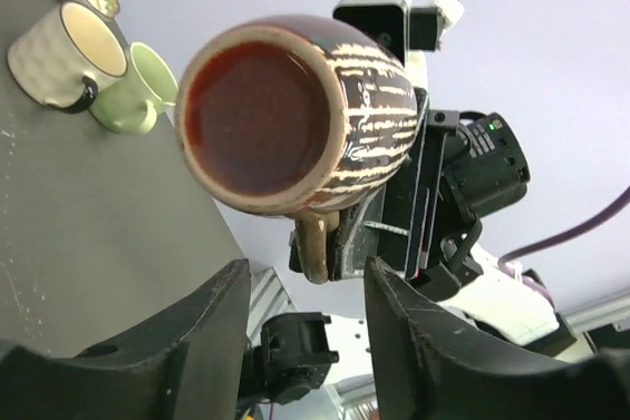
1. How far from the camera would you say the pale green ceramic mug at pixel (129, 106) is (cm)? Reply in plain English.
It's roughly 53.1 centimetres from the lens.
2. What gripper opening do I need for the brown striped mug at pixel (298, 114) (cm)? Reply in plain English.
The brown striped mug at pixel (298, 114): about 5.9 centimetres.
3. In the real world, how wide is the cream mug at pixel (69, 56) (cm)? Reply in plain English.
Something like 11.5 centimetres.
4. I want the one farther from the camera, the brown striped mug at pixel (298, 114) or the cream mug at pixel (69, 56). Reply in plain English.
The cream mug sits farther back.
